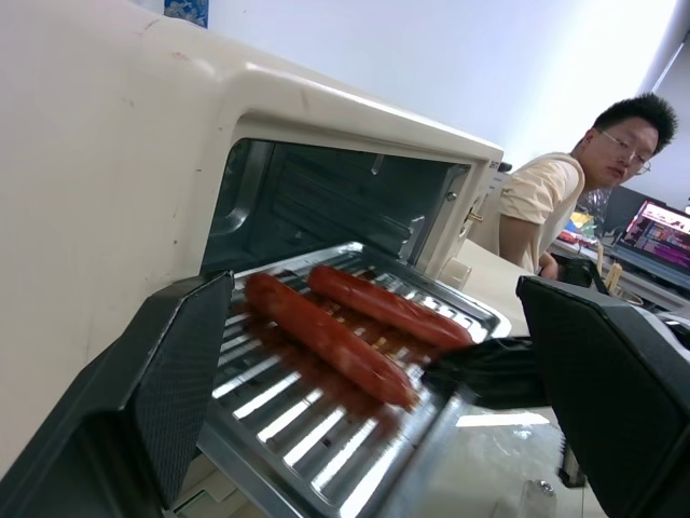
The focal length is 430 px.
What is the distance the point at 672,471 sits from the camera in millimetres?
61

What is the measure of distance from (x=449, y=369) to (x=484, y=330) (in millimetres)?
97

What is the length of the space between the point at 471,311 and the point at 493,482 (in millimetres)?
123

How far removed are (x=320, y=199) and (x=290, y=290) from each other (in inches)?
6.65

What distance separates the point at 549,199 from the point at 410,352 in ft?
3.487

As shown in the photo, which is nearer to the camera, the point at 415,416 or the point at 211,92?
the point at 211,92

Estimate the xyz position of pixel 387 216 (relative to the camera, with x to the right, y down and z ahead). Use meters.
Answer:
(0.038, -0.040, 0.379)

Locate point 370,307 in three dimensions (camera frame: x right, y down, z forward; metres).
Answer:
(0.017, 0.030, 0.276)

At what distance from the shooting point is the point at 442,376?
0.239 metres

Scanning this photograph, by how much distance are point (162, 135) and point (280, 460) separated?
0.129 metres

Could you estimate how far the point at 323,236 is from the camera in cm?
41.0

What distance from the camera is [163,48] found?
0.095 meters

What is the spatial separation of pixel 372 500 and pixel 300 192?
29.5 centimetres

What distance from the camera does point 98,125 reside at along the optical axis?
0.102 meters

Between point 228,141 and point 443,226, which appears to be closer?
point 228,141

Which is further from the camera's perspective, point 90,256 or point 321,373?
point 321,373

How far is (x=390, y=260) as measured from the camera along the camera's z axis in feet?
1.245

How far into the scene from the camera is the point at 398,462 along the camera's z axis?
185 millimetres

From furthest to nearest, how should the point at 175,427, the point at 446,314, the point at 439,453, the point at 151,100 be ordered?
the point at 446,314
the point at 439,453
the point at 151,100
the point at 175,427

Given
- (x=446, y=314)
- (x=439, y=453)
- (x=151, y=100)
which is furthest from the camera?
(x=446, y=314)

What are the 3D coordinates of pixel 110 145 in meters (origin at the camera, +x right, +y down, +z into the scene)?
(-0.056, -0.028, 0.102)

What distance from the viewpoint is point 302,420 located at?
191mm

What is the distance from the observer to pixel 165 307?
0.074m
